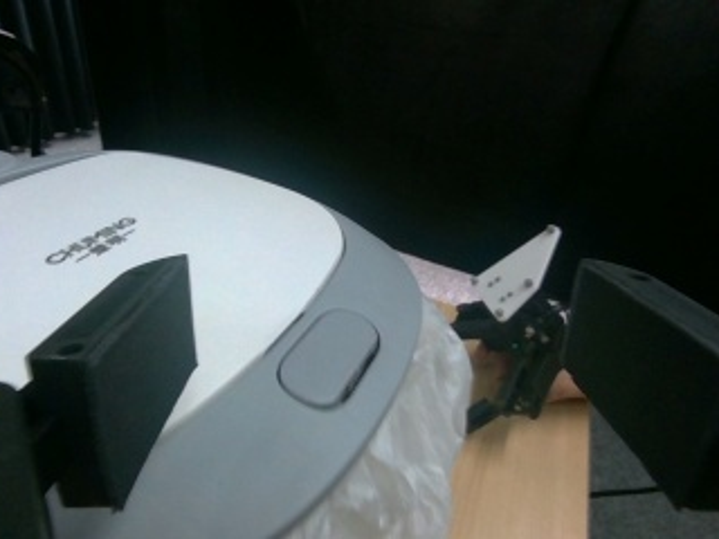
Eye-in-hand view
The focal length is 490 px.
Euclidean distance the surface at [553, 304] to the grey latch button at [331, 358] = 31.0 centimetres
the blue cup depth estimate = not found
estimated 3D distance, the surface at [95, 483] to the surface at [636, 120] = 117.7 centimetres
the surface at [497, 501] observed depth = 38.8 centimetres
